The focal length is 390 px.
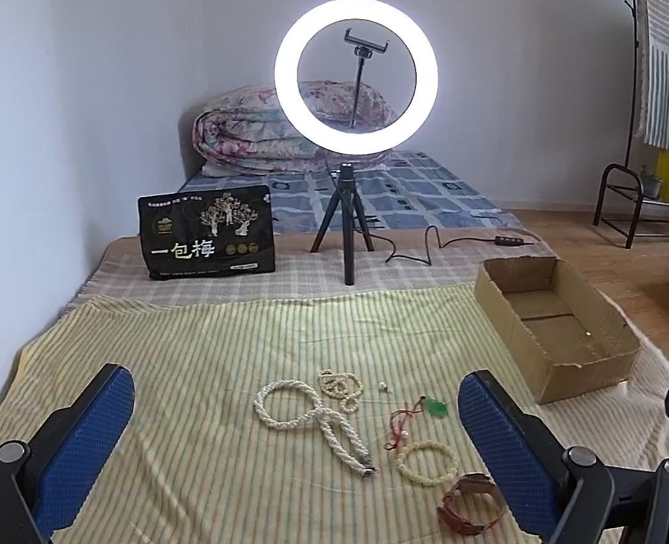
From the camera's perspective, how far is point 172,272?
62.8 centimetres

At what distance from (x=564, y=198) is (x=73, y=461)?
8.056ft

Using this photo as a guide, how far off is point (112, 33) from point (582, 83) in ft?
7.270

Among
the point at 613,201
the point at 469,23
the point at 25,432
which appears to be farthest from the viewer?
the point at 613,201

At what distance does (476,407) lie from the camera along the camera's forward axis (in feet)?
0.328

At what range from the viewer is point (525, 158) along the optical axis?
1889mm

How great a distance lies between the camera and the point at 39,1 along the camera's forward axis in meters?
0.365

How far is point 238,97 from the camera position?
3.911ft

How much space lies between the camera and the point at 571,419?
0.368 metres

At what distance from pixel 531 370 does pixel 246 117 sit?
1.149 metres

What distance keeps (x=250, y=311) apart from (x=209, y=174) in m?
0.896

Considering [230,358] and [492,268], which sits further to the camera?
[492,268]

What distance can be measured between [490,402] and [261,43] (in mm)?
1804

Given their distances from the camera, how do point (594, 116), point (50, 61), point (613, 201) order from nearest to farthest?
point (50, 61), point (594, 116), point (613, 201)

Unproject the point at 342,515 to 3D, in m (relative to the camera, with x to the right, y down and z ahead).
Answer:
(0.012, 0.208, 0.290)

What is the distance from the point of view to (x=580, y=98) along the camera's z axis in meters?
1.731

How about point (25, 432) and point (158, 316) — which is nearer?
point (25, 432)

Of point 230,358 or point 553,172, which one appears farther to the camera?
point 553,172

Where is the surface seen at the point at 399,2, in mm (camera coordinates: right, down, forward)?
(334, -1226, 1482)

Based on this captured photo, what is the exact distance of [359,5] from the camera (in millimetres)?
478

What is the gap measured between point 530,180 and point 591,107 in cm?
61.5

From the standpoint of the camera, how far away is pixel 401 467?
0.334 meters

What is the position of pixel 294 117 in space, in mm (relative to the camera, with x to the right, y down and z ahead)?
(-59, -237, 571)
